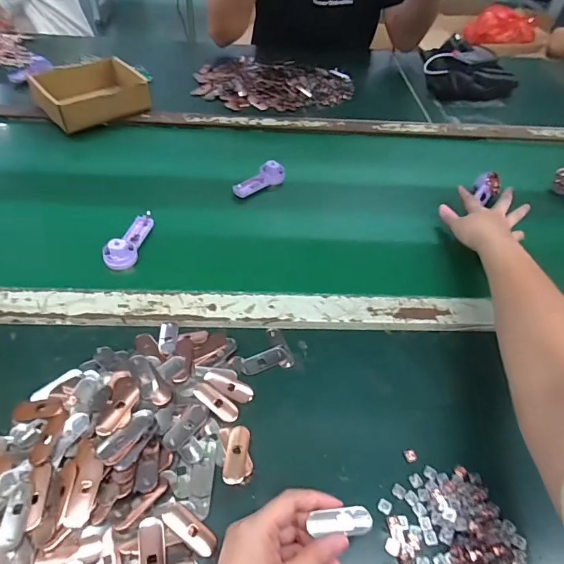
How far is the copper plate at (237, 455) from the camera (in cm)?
38.6
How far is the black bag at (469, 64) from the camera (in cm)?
95.9
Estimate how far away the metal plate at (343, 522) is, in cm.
32.5
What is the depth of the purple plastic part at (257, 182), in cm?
65.9
